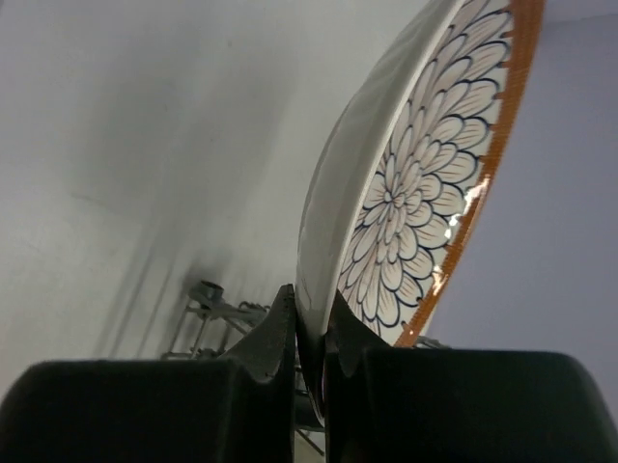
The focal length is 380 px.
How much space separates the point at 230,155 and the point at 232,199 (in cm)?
4.3

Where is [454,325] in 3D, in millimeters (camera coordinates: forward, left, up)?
(682, -253, -165)

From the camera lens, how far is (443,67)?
0.556ft

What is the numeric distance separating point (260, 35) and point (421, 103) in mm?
249

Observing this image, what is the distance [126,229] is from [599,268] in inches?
24.93

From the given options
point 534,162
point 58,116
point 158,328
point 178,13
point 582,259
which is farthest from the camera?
point 534,162

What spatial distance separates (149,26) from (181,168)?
0.114 meters

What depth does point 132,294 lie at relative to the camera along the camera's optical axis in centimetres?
33.6

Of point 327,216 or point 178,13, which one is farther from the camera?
point 178,13

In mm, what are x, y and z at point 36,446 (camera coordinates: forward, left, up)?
(29, 22, -17)

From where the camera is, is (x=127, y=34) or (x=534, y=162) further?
(x=534, y=162)

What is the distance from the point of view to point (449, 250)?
0.787 feet

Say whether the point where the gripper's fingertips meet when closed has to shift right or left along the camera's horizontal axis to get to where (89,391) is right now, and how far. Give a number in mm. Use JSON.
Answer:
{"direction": "left", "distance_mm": 17}

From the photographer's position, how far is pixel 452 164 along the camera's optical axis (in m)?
0.218

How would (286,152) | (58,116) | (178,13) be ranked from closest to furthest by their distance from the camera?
(58,116), (178,13), (286,152)

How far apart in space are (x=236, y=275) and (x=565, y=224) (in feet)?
1.744

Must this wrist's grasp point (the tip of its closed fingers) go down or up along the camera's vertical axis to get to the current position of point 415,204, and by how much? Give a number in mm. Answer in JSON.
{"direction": "up", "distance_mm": 40}

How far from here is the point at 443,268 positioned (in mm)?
241

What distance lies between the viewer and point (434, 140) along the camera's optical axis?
0.201m

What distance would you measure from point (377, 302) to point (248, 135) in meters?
0.236

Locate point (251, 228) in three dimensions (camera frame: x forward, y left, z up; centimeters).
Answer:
(40.3, 6.6, 0.6)

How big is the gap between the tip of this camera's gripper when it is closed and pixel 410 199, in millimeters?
94

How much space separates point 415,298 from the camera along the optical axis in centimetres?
23.4

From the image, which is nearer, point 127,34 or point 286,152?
point 127,34

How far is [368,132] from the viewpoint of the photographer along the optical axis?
9.6cm

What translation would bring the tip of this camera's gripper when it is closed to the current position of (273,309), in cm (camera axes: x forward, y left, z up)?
(-3.3, 1.0, 0.0)

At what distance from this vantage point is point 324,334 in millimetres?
96
